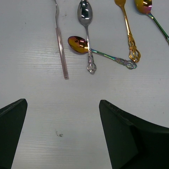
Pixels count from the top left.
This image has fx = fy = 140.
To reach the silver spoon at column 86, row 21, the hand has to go right.
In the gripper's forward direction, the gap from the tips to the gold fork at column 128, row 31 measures 21.4 cm.
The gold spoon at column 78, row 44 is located 18.4 cm from the end effector's fingertips.
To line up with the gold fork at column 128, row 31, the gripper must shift right.
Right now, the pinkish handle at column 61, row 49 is 18.7 cm from the gripper tips.
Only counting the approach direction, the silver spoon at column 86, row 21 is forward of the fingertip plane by 22.6 cm.
